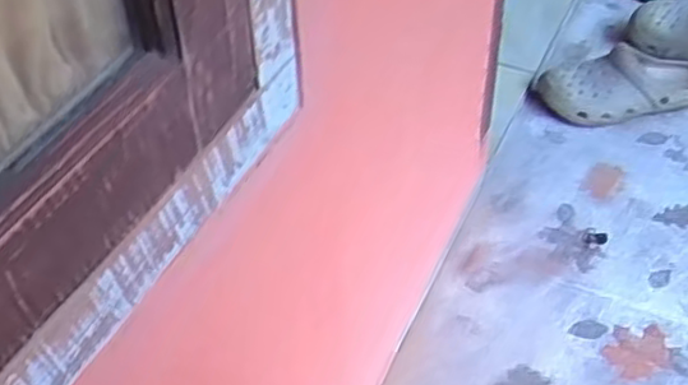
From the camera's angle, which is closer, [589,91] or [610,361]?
[610,361]

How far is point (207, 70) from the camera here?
45.6 centimetres

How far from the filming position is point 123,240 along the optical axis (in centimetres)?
43.8

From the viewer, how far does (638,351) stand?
3.417 feet

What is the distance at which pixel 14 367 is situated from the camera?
39.2cm

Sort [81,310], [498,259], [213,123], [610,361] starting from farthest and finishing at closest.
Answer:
[498,259] → [610,361] → [213,123] → [81,310]

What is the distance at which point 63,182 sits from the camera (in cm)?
38.0

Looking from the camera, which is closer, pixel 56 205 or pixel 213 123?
pixel 56 205

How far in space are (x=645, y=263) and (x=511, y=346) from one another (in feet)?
0.719

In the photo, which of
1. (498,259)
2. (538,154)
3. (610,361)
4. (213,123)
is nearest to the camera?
(213,123)

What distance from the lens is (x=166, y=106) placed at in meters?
0.432

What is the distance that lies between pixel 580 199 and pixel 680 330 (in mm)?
231

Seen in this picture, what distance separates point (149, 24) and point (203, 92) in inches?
2.20

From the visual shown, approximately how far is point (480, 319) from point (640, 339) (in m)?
0.194

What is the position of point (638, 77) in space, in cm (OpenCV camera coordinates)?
(43.5, -17.1, 126.5)

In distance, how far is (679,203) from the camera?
1.181 metres

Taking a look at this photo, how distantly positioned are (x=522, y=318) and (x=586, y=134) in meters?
0.330

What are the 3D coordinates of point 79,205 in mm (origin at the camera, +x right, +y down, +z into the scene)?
(-122, 6, 397)

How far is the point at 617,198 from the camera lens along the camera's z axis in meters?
1.192

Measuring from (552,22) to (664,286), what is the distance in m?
0.656

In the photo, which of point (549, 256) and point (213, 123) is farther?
point (549, 256)

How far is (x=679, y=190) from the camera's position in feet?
3.916

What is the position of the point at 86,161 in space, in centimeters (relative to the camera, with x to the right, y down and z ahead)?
(-11.7, -1.4, 39.0)
